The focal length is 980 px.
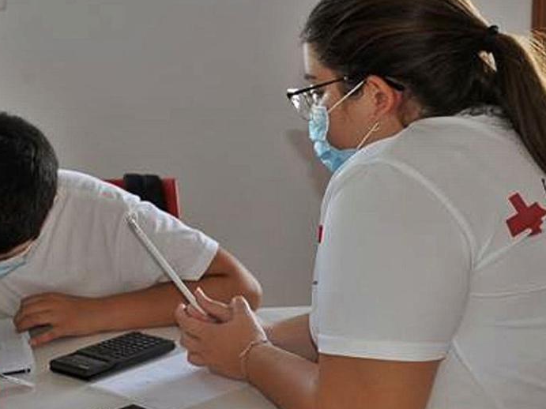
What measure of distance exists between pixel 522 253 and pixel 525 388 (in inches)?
6.0

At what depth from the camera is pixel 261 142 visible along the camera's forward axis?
255 centimetres

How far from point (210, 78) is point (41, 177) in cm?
107

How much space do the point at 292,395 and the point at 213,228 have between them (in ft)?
4.76

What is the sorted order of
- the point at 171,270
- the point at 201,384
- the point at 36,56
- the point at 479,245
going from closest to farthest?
1. the point at 479,245
2. the point at 201,384
3. the point at 171,270
4. the point at 36,56

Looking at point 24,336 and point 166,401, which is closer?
point 166,401

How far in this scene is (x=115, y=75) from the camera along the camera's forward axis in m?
2.48

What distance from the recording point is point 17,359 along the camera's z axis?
139cm

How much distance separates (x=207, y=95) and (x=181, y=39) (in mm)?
157

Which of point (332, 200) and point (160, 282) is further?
point (160, 282)

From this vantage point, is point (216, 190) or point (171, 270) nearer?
point (171, 270)

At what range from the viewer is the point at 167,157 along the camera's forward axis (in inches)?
99.7

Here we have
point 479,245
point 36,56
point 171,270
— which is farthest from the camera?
point 36,56

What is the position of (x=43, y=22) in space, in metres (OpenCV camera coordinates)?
(-0.57, -0.45, 2.42)

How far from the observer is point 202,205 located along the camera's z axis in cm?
258

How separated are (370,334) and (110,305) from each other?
0.64 meters

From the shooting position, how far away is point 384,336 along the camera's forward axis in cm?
105

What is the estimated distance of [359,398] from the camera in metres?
1.07

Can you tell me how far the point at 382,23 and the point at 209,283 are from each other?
25.6 inches

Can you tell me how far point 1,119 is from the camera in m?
1.52

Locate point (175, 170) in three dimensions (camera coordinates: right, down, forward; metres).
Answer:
(-0.25, -0.09, 2.54)

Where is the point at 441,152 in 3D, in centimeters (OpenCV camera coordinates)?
(19, -6, 112)

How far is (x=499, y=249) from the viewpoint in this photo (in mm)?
1098
